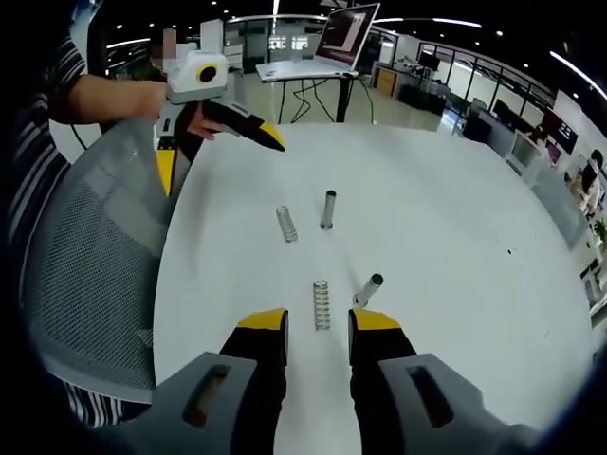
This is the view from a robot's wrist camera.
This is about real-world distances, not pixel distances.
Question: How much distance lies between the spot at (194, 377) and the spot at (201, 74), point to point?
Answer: 10.4 in

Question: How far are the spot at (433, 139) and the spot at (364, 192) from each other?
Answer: 17.6 in

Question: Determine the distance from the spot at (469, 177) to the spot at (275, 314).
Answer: 22.0 in

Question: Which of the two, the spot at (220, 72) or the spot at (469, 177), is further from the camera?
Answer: the spot at (469, 177)

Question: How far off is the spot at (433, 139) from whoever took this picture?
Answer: 20.9 in

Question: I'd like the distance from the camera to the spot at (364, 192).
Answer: 12.5 in

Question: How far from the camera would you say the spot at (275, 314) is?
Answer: 3.9 in

